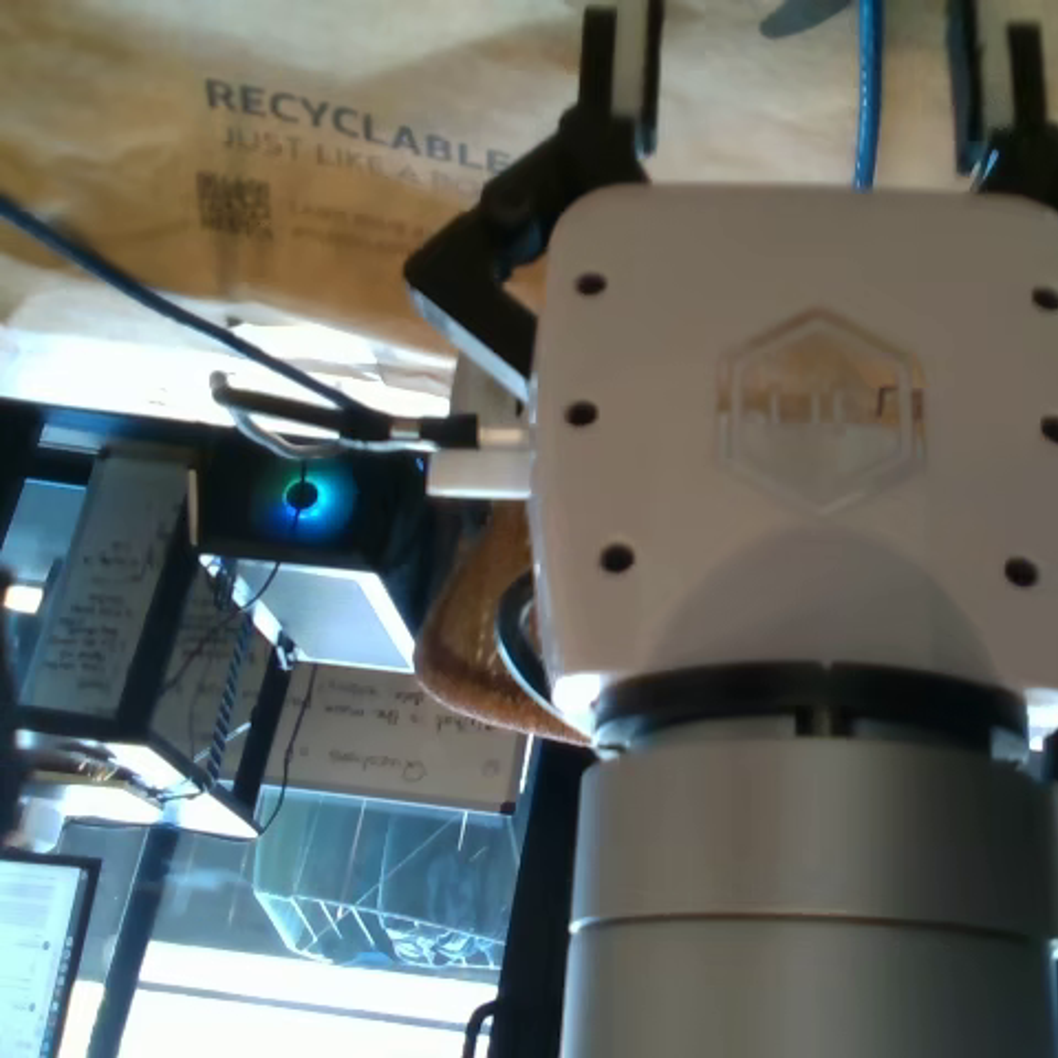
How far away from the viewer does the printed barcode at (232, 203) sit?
Approx. 17.4in.

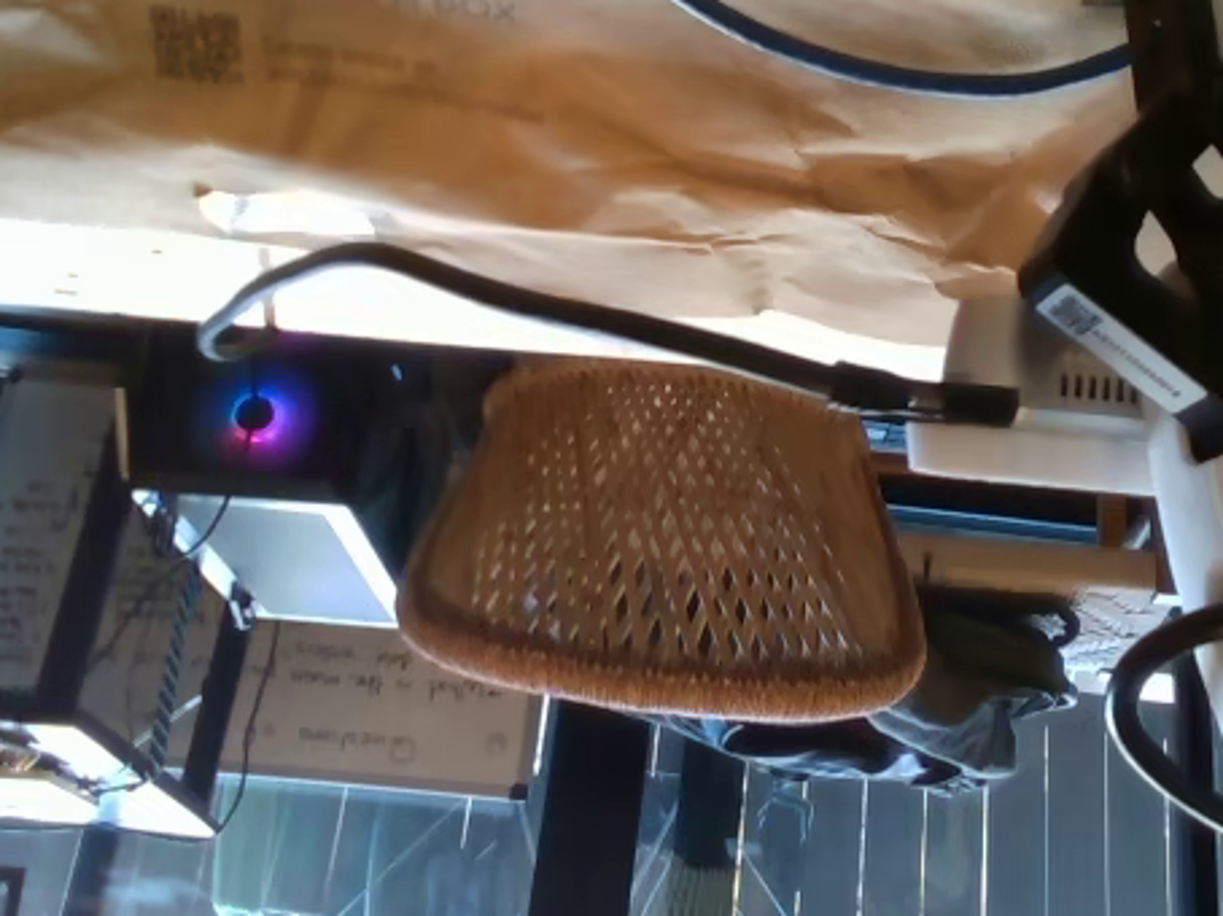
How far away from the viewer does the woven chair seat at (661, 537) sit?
Approx. 59.3in.

